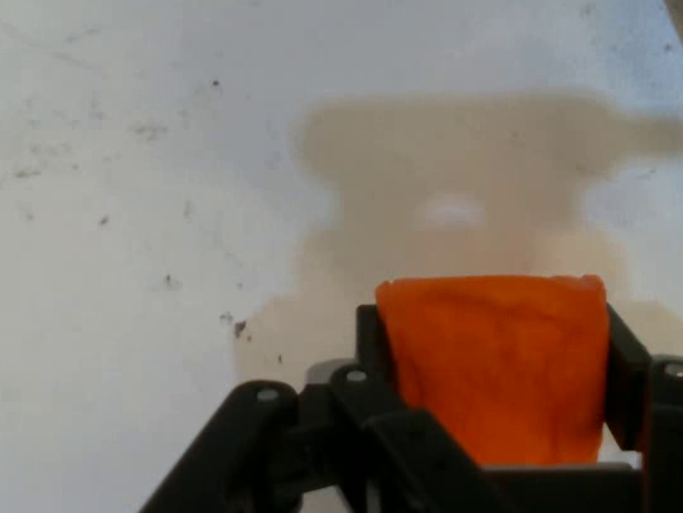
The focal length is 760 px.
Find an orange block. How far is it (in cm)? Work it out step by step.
Position in the image: (494, 364)
Edge pixels: (395, 370), (605, 370)
Apparent size = 605 - 395 = 210 px
Actual size ≈ 4.3 cm
Distance from the camera = focal length × actual size / apparent size = 760 × 4.3 / 210 = 15.6 cm
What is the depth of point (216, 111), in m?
0.26
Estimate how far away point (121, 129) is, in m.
0.27
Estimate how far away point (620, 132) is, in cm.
22.7
